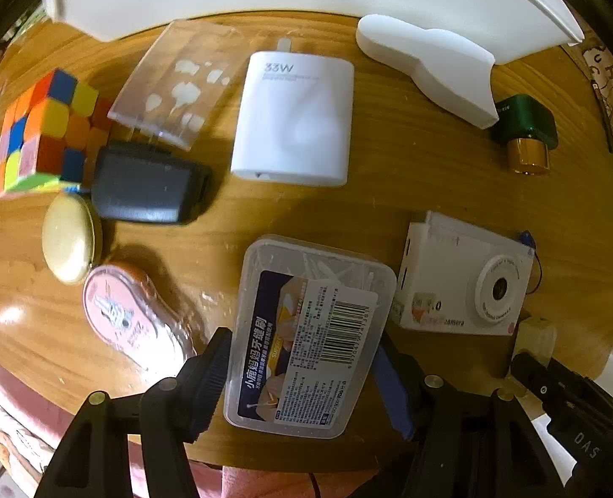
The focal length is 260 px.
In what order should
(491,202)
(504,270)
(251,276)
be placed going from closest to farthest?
(251,276) → (504,270) → (491,202)

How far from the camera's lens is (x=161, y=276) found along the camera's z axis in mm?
122

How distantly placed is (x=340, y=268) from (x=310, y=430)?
78 mm

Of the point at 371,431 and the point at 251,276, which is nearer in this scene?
the point at 251,276

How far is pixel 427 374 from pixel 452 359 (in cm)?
2.0

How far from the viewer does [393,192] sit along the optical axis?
125 mm

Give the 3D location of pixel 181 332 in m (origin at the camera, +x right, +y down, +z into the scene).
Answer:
(-0.067, 0.044, 0.122)

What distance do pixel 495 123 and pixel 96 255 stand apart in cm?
23.5

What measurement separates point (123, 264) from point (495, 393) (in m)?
0.176

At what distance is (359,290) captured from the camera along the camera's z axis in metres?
0.091

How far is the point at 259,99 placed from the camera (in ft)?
0.296

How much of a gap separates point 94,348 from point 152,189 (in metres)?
0.126

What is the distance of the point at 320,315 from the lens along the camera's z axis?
91 mm

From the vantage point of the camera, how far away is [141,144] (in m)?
0.097

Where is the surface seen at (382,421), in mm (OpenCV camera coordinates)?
(53, 117, 143)

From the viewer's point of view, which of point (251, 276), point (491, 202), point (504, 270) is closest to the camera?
point (251, 276)

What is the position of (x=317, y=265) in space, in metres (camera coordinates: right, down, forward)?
(0.004, 0.006, 0.089)

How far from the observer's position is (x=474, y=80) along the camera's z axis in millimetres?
97

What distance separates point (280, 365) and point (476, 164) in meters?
0.152

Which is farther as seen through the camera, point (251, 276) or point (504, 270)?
point (504, 270)

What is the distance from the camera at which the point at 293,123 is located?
0.304 feet

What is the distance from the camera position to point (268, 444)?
14.0cm

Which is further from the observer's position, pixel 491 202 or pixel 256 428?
pixel 491 202
